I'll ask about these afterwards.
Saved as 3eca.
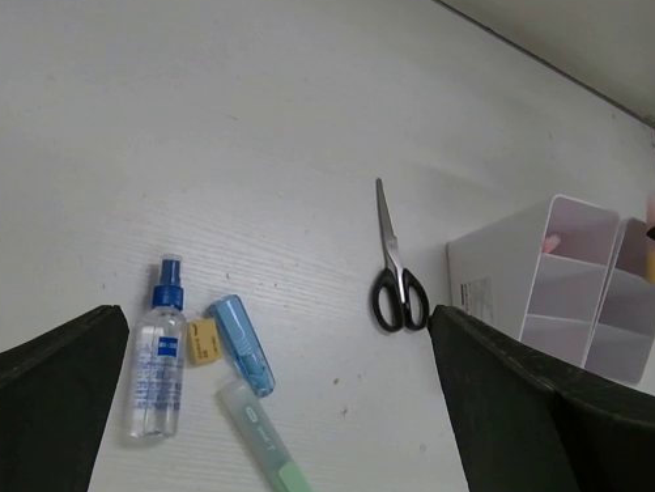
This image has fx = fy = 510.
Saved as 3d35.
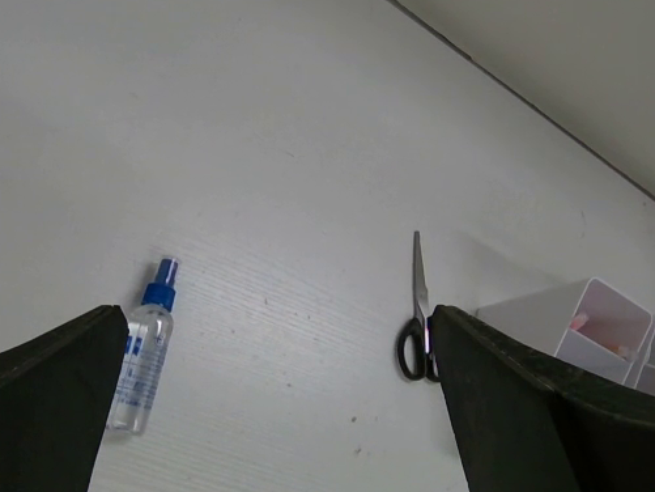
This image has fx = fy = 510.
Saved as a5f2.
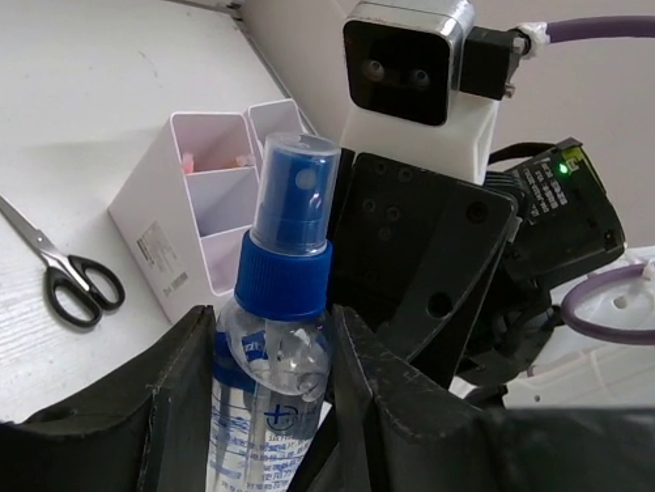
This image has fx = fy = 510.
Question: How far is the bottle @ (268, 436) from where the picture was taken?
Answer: 0.134 m

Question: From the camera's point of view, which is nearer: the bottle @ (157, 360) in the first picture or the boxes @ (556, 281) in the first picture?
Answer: The bottle

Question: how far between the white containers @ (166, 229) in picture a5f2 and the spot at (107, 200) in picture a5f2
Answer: 0.093 m

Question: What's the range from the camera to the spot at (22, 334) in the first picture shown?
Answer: 0.329 m

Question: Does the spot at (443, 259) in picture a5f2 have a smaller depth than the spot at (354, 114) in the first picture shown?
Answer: Yes

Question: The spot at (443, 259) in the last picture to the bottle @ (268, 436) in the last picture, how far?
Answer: 0.080 m

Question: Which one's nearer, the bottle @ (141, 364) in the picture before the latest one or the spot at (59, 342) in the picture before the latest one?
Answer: The spot at (59, 342) in the picture before the latest one

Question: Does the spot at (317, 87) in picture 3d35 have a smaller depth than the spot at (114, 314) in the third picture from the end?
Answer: No

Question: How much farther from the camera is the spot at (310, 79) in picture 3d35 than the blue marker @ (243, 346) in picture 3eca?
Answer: 0.140 m

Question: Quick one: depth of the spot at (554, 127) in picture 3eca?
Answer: 0.722 m

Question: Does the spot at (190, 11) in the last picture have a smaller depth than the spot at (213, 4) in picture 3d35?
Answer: No

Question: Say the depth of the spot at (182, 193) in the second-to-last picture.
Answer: 0.423 m

